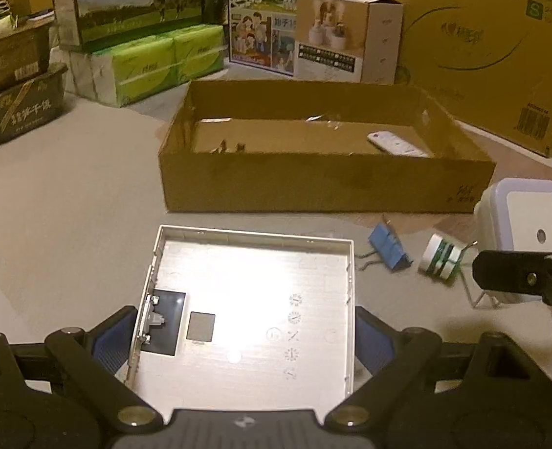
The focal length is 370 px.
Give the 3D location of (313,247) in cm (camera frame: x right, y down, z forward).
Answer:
(1.6, 0.9, 15.3)

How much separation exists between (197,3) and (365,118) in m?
0.425

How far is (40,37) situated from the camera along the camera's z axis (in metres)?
0.435

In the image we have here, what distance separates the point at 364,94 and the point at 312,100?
0.246ft

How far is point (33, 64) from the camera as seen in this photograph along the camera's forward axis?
449 mm

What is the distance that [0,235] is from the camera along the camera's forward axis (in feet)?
0.984

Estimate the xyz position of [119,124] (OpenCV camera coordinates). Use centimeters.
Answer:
(-23.2, -15.1, 49.5)

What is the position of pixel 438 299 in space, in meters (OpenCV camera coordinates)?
(0.136, 0.061, 0.276)

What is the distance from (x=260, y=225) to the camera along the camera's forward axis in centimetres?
33.5

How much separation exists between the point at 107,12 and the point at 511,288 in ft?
2.130

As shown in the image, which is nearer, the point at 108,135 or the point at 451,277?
the point at 451,277

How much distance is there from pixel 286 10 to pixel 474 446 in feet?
2.325

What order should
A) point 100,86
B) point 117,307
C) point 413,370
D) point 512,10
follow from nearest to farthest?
1. point 413,370
2. point 117,307
3. point 512,10
4. point 100,86

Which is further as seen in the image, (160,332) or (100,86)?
(100,86)

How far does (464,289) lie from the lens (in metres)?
0.285

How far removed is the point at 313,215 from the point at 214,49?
0.480 metres

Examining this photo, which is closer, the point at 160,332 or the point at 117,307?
the point at 160,332

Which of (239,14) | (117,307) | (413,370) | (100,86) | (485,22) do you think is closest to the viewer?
(413,370)

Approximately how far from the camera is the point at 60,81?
1.656 ft

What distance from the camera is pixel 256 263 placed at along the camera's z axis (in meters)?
0.150

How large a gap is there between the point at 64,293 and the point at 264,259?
0.201 m

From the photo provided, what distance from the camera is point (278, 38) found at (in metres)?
0.650

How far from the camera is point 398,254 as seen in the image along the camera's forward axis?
0.956 ft
